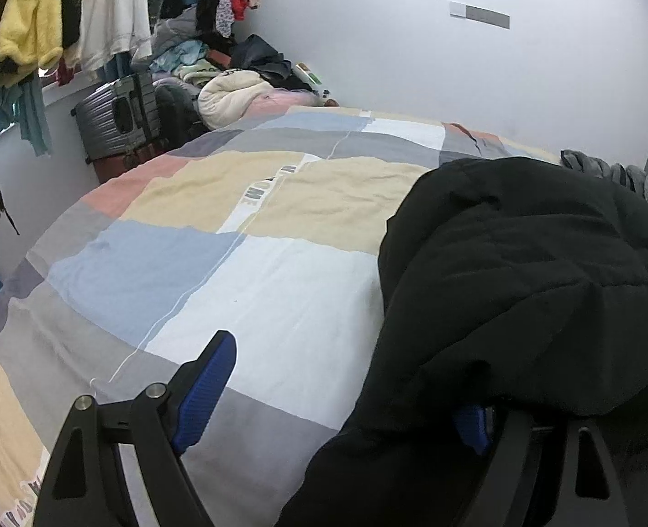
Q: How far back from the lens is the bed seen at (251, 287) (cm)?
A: 23.6 cm.
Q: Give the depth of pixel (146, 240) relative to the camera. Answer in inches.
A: Close to 11.5 in.
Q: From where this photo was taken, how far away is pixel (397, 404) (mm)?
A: That's 96 mm.
